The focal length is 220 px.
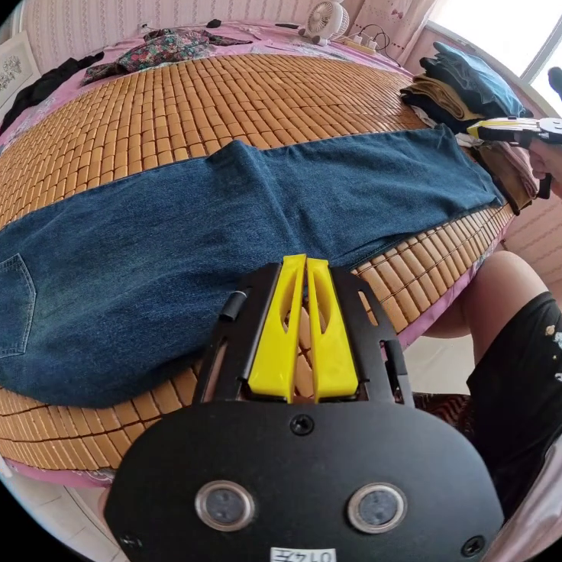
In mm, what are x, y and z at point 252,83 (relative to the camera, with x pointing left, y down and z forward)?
(88, -467, 379)

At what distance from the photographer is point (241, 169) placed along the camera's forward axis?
0.248 metres

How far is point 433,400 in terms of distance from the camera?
34.5cm

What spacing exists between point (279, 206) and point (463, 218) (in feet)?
1.211

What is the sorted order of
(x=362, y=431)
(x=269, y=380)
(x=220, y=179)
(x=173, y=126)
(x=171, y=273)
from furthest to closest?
(x=173, y=126) → (x=220, y=179) → (x=171, y=273) → (x=269, y=380) → (x=362, y=431)

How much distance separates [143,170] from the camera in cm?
25.7

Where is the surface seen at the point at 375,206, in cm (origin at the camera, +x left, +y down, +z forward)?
(-13.2, -10.4, 27.0)

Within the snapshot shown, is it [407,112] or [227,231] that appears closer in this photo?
[227,231]

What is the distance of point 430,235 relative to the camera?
277 millimetres

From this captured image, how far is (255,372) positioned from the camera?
70mm

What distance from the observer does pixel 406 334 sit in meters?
0.236

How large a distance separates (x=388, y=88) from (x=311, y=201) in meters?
0.736

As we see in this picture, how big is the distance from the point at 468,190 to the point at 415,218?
237mm

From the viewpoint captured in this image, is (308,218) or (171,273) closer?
(171,273)

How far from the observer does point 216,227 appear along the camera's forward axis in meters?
0.218

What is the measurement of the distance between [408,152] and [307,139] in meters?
0.218

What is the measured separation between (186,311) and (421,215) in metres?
0.343

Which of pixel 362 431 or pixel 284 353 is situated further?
pixel 284 353

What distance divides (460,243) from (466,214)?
0.327ft

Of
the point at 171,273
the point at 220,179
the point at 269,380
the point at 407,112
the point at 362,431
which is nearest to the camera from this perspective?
the point at 362,431

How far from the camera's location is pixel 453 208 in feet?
0.964

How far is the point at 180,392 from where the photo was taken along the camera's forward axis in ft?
0.585

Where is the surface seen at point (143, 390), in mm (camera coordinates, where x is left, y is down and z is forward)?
(133, 106, 171)
